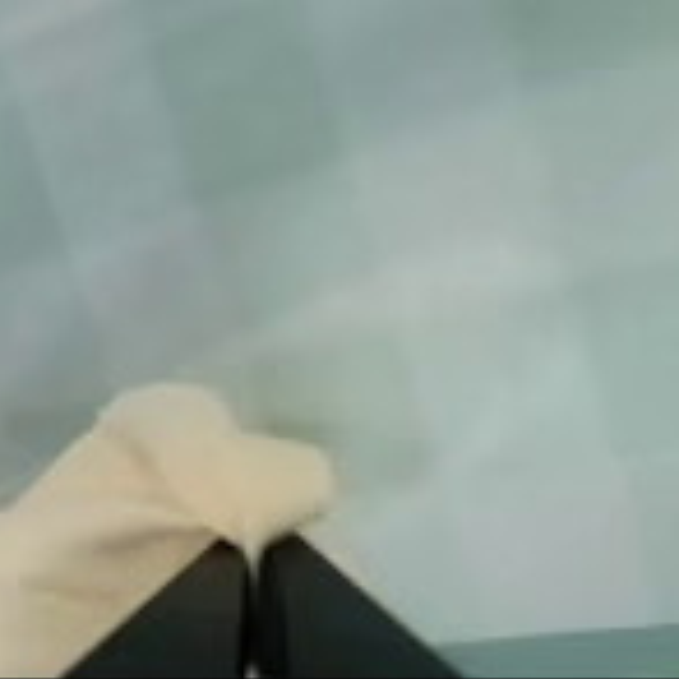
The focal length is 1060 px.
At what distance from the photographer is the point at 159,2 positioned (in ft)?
0.83

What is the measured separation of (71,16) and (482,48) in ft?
0.34

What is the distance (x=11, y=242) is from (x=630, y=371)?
0.16 meters

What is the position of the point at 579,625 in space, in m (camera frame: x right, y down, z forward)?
(0.057, 0.068, 0.256)

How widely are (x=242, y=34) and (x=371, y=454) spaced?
4.18 inches

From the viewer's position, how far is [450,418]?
0.26m

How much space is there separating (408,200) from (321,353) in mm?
44

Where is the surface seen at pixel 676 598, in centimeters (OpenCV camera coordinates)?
(7.6, 5.9, 24.7)

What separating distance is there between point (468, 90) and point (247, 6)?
5.6 centimetres

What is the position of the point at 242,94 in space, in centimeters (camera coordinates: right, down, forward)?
(-2.3, -5.9, 25.2)

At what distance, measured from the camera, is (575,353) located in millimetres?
242

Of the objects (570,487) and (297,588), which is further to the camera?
(570,487)

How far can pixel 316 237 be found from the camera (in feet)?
0.84

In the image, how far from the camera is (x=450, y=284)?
247 mm

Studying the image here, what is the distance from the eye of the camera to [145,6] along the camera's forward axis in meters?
0.26

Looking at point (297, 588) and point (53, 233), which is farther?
point (53, 233)

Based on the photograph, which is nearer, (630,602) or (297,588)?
(297,588)

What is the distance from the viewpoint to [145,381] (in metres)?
0.28

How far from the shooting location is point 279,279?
261 mm

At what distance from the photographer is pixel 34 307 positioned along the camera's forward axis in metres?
0.29

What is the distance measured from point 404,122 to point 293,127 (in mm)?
27
